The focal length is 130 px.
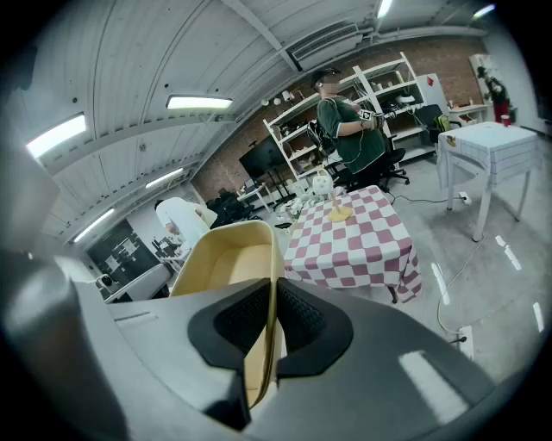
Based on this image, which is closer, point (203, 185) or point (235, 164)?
point (235, 164)

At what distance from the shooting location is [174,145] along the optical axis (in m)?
2.495

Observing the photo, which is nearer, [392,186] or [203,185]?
[392,186]

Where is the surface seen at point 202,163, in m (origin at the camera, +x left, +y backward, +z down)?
(2.738, -4.225, -2.007)

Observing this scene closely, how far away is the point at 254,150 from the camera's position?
2.939 metres

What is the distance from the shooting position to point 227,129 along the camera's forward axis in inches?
126.94

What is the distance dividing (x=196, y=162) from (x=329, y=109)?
16.768 ft

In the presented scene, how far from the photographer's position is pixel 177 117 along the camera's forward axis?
169.0cm

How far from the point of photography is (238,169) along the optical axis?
3916 millimetres

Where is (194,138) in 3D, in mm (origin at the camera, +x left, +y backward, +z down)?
(2165, -2794, -2098)

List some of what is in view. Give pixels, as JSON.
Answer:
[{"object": "single tan container", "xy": [219, 259]}]

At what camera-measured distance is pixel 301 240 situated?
78.0 centimetres

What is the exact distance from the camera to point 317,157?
8.808 feet

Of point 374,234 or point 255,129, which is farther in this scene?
point 255,129

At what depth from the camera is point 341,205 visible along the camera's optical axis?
85.9 cm

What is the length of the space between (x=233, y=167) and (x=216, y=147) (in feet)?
2.735

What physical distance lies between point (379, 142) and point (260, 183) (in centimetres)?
329.5

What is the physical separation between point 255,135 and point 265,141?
68.7 centimetres
